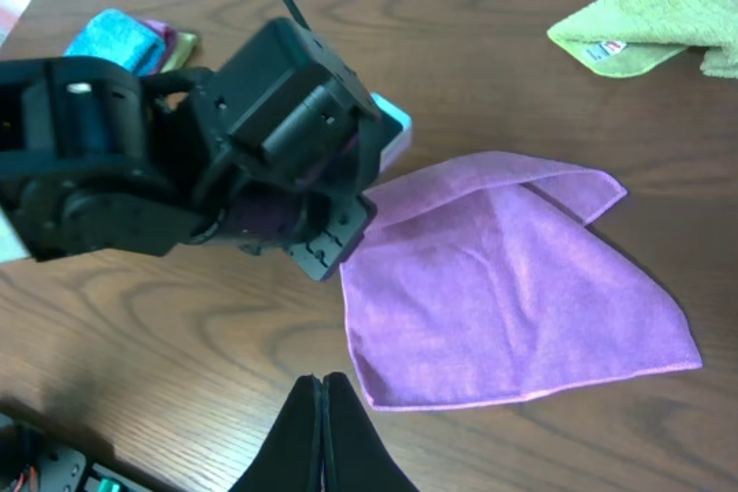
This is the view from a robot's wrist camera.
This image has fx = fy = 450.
Determine whether the cloth at pixel column 506, row 313 is narrower than 500 mm.
Yes

